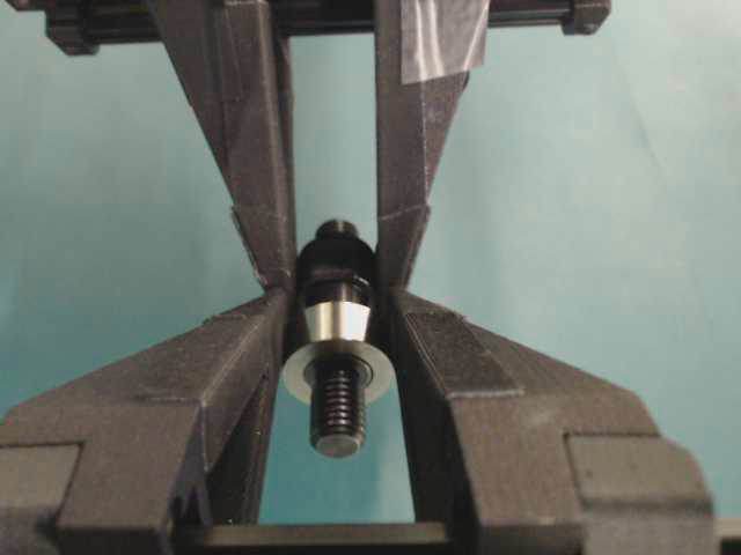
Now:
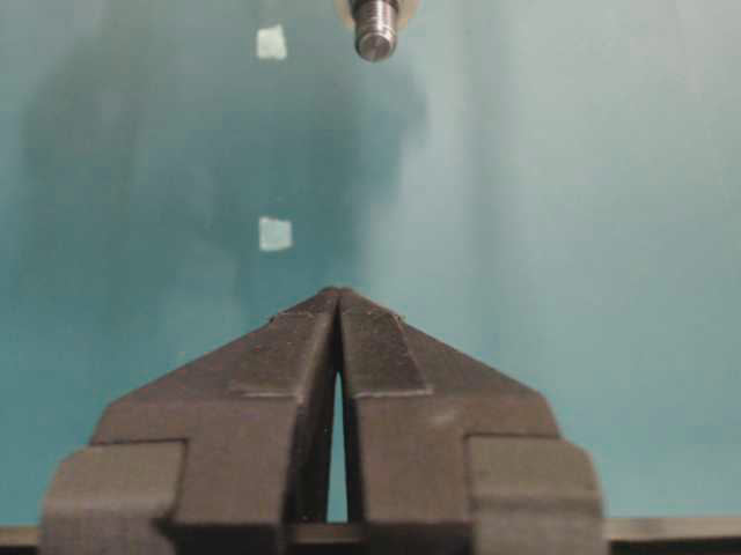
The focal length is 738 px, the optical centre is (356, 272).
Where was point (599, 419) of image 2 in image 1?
out of view
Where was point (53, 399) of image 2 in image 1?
out of view
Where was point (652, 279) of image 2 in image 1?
out of view
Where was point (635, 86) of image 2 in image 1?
[694, 396]
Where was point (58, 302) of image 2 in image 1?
out of view
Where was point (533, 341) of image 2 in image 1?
out of view
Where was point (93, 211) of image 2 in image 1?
out of view
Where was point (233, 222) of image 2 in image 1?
out of view
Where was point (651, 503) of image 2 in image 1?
out of view
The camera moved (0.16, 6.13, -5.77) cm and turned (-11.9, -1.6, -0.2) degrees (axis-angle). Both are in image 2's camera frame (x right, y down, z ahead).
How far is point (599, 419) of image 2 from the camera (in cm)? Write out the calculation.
Match in image 1: out of view, so can't triangulate
Depth by eye ≈ 22.9 cm
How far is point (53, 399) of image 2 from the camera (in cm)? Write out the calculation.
Match in image 1: out of view, so can't triangulate
Depth by eye ≈ 22.1 cm
